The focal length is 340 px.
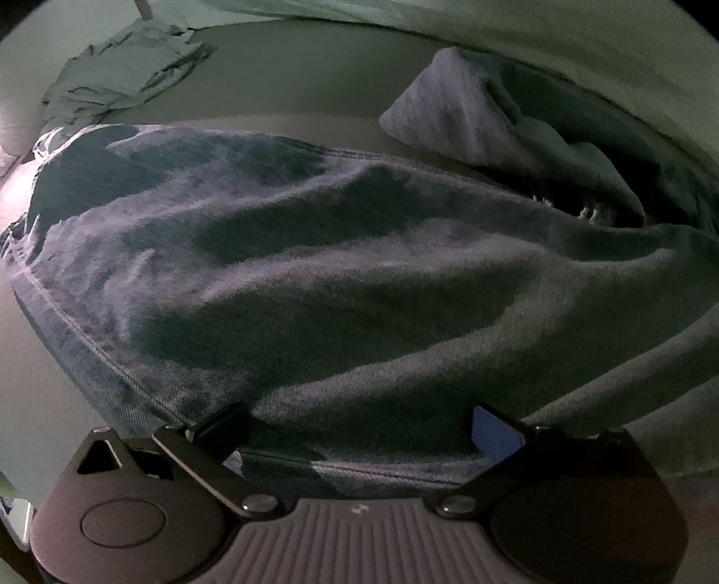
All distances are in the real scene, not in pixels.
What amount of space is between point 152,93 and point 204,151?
0.815 feet

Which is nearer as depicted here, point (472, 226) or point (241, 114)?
point (472, 226)

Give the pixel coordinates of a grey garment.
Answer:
(454, 107)

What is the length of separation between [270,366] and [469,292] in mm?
90

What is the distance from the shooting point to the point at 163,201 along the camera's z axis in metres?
0.18

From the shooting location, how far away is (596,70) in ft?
0.92

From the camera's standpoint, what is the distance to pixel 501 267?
13.9 centimetres

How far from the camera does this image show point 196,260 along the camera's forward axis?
6.00 inches

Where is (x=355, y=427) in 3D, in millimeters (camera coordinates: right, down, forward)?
(-2, 46, 126)

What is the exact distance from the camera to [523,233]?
0.501 feet

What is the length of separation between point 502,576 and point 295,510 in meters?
0.04

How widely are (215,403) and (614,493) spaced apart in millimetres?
137

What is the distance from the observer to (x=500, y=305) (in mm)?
137

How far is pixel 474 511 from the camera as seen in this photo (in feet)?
0.17

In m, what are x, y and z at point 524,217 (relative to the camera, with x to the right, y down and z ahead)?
(0.085, -0.048, 0.153)

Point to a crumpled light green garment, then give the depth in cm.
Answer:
(130, 67), 27.1 cm

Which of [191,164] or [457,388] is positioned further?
[191,164]

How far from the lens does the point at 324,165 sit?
0.18m
